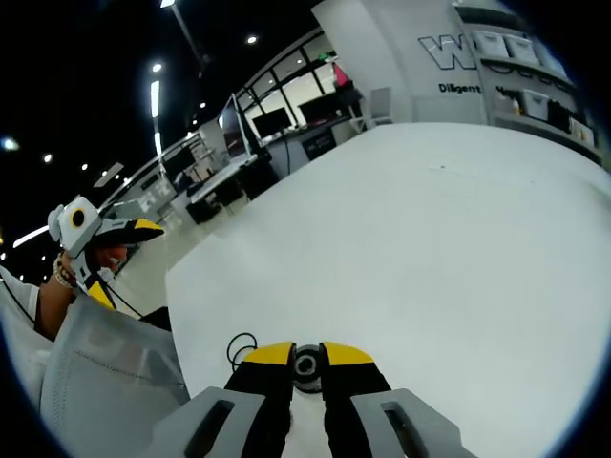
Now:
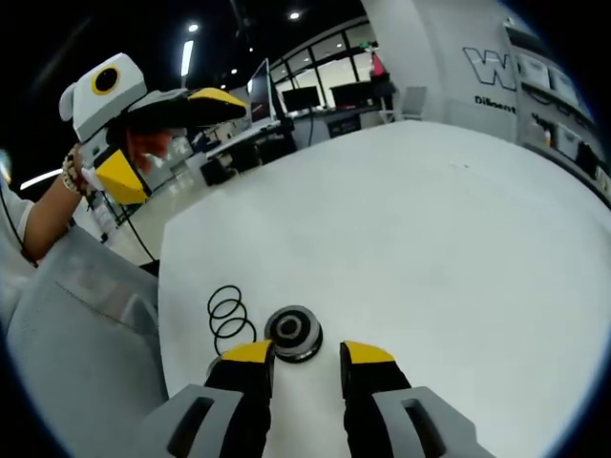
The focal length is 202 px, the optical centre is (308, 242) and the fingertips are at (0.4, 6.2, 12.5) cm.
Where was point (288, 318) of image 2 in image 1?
[304, 357]
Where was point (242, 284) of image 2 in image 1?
[254, 328]
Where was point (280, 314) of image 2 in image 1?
[297, 353]
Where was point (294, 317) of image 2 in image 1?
[309, 356]
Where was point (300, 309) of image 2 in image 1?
[313, 348]
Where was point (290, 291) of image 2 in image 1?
[299, 324]
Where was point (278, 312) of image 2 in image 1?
[293, 352]
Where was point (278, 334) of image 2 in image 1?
[296, 371]
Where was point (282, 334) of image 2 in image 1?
[300, 372]
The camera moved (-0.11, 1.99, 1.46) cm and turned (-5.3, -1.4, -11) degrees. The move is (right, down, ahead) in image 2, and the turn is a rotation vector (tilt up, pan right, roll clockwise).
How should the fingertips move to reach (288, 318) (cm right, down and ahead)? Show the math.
In image 1: (304, 357)
Lens distortion: too large to triangulate
Estimated depth: about 14.1 cm
Right of the camera: about -1.4 cm
Down from the camera: about 5.5 cm
From the fingertips = (right, down, depth) - fingertips = (-1.4, 5.5, 14.1) - (0.4, 6.2, 12.5) = (-1.8, -0.7, 1.6) cm
Between the fingers? no
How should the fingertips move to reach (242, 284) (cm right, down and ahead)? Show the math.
In image 1: (254, 328)
Lens distortion: too large to triangulate
Estimated depth: about 20.9 cm
Right of the camera: about -7.2 cm
Down from the camera: about 4.6 cm
From the fingertips = (right, down, depth) - fingertips = (-7.2, 4.6, 20.9) - (0.4, 6.2, 12.5) = (-7.6, -1.6, 8.4) cm
Between the fingers? no
